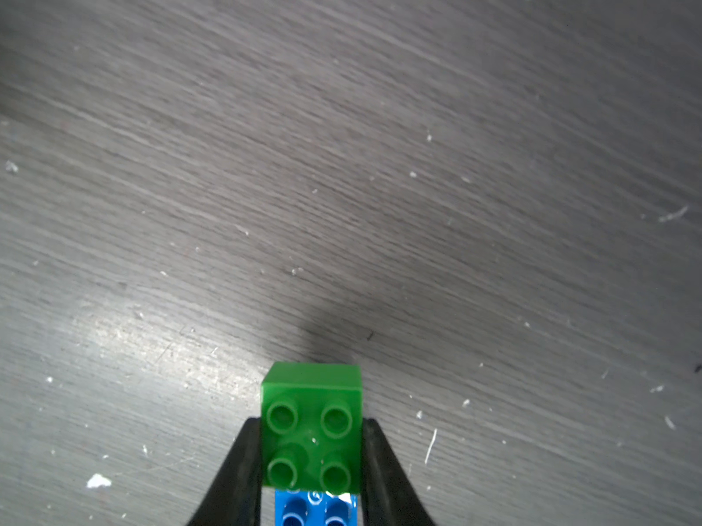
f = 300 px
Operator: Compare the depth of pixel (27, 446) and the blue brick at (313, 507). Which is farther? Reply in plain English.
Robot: Between pixel (27, 446) and the blue brick at (313, 507), the more distant from the lens is pixel (27, 446).
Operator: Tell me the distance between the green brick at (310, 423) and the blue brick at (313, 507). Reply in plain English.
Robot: The green brick at (310, 423) and the blue brick at (313, 507) are 29 mm apart.
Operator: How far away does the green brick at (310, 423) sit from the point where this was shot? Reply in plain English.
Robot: The camera sees the green brick at (310, 423) at a depth of 87 mm.
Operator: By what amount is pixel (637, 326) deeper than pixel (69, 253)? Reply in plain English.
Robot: Pixel (637, 326) is more remote from the camera than pixel (69, 253) by 31 mm.
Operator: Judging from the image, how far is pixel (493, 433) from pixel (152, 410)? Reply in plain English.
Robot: distance from pixel (493, 433) to pixel (152, 410) is roughly 152 mm
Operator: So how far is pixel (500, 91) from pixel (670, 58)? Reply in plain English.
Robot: The vector from pixel (500, 91) to pixel (670, 58) has a length of 65 mm.
